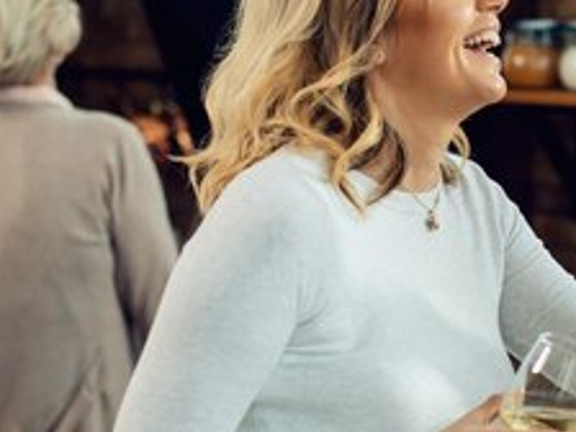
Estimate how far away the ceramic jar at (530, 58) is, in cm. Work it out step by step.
Opposite edges: (530, 18), (530, 88)
True size: about 11.6 cm
Size in the image = 88 - 18 = 70 px
Focal length: about 1970 px
Depth = focal length * true size / size in the image = 1970 * 11.6 / 70 = 326.5 cm
